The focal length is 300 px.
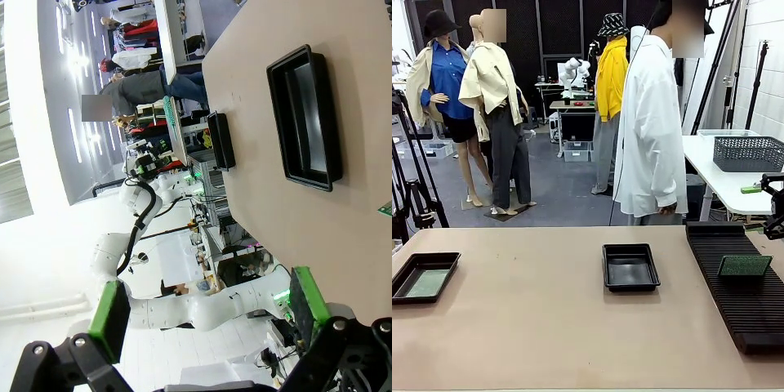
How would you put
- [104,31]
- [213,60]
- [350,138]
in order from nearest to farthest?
[350,138]
[213,60]
[104,31]

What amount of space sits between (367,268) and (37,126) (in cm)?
437.7

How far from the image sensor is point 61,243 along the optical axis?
4.249 metres

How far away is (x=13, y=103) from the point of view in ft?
11.651

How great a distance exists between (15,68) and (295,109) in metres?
4.410

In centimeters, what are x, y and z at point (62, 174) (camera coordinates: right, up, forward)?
(-199.3, 32.5, 410.0)

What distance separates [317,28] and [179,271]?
2.529 metres

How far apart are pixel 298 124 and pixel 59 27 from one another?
532.4 cm

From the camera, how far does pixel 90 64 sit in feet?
19.406

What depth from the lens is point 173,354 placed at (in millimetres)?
3148

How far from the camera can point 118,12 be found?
418.6cm

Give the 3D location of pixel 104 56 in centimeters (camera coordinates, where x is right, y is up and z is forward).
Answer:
(-236.8, 353.5, 671.0)

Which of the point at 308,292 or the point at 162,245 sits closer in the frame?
the point at 308,292

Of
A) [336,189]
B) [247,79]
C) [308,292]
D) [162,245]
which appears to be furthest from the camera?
[162,245]

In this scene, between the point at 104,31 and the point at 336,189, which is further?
the point at 104,31

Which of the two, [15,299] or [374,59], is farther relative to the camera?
[15,299]

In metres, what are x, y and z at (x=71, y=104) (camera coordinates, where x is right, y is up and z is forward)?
(-2.227, 1.617, 4.766)

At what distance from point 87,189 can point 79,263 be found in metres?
1.406

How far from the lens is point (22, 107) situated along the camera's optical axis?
3609 mm

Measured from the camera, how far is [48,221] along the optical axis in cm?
413.4

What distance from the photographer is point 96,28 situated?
597.8 centimetres

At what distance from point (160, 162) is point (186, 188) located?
185.9cm

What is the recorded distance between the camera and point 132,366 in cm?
301.9
